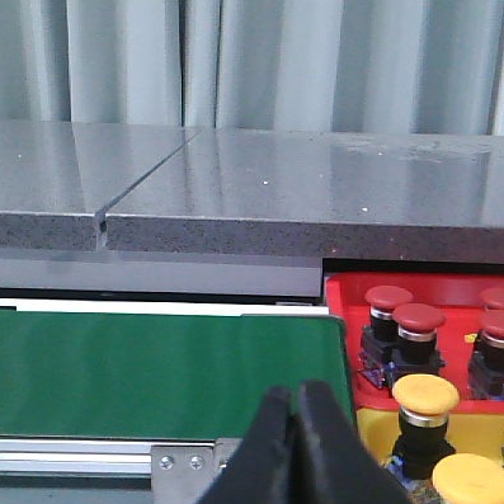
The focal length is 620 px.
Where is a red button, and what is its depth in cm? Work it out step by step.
Location: (418, 318)
Edges: (394, 318), (444, 318)
Apparent size = 444 - 394 = 50 px
True size ≈ 3.7 cm
Distance = focal length × true size / apparent size = 620 × 3.7 / 50 = 45.9 cm
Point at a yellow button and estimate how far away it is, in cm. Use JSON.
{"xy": [471, 483], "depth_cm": 29.2}
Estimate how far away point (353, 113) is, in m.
1.257
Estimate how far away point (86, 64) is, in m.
1.196
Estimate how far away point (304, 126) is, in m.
1.254
